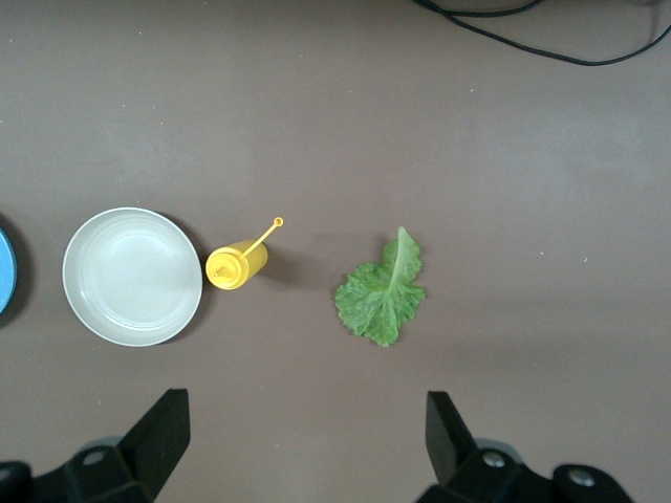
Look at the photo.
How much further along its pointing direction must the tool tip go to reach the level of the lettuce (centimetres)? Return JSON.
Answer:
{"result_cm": 40.1}
